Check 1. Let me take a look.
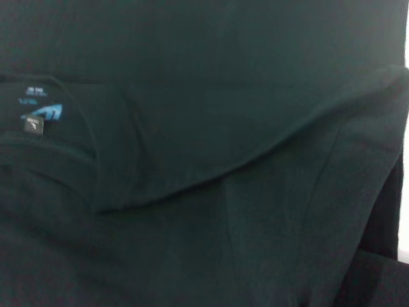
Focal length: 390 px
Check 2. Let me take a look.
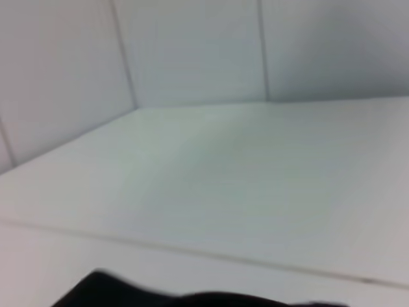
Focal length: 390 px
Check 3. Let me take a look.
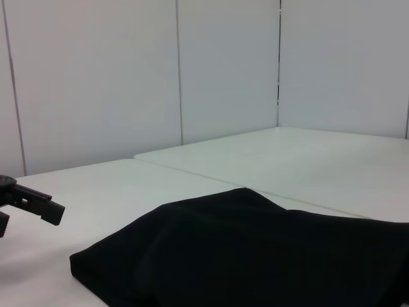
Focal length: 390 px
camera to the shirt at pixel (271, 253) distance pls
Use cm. Approximately 41.2 centimetres.
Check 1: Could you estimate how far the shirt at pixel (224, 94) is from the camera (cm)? Approximately 27.5 centimetres.
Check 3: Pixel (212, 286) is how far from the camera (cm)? Approximately 35.7 centimetres.
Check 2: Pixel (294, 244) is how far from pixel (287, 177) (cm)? Approximately 16.1 centimetres.
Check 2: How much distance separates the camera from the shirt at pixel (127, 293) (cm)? Approximately 37.3 centimetres.
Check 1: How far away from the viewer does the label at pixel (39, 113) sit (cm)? Approximately 32.4 centimetres.
